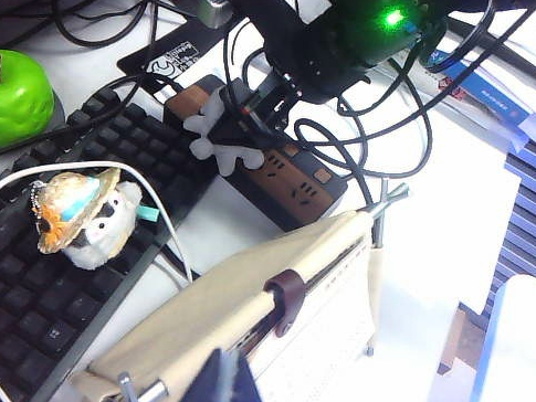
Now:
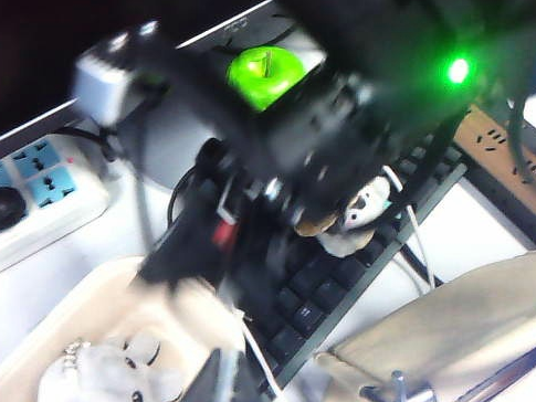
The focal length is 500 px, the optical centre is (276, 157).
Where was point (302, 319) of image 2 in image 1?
[51, 342]
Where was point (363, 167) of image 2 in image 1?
moved
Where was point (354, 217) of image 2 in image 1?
[102, 226]
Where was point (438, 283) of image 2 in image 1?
[195, 277]
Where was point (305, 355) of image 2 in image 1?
[58, 378]
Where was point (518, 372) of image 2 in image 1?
[252, 346]
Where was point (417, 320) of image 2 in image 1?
[169, 318]
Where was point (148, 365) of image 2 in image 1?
out of view
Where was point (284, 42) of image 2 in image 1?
[28, 44]
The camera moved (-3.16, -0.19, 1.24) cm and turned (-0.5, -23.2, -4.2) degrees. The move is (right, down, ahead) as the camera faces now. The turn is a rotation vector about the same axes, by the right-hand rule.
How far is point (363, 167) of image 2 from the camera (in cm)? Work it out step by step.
Match in image 1: it moved, so can't triangulate
Estimated depth ≈ 22.2 cm
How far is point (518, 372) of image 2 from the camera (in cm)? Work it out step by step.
Match in image 1: (252, 346)
Lens distortion: small
With the camera's turn undone = (252, 346) rotated by (0.5, 23.2, 4.2) degrees = (447, 357)
Parallax in x = 447 - 518 = -71 px
Pixels from centre = 447 - 276 = 171 px
Depth = (focal length · move right - pixels from centre · move ahead) / parallax = (500 · (-3.16) - 171 · 1.24) / (-71) = (-1580 - 212.04) / (-71) = -1792.04 / (-71) = 25.2 cm
